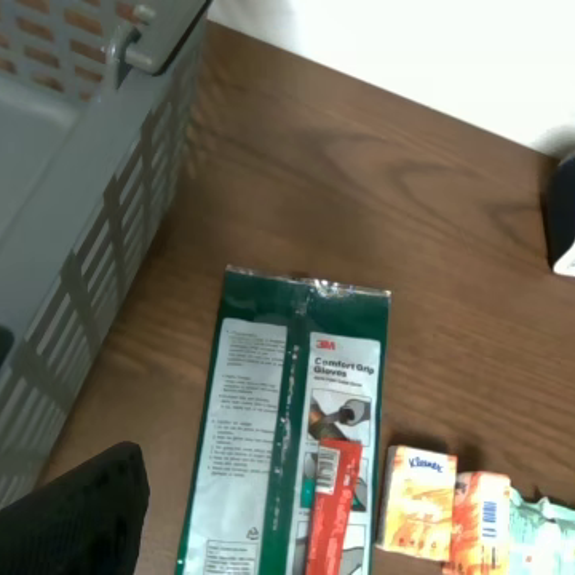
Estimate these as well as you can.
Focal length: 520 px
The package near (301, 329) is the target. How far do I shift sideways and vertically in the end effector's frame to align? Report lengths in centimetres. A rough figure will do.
To line the gripper up with the package near (301, 329) in its own frame, it should move 5 cm to the left and 14 cm down.
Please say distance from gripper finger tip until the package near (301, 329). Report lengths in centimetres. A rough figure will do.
The fingertips are 33 cm from the package near (301, 329).
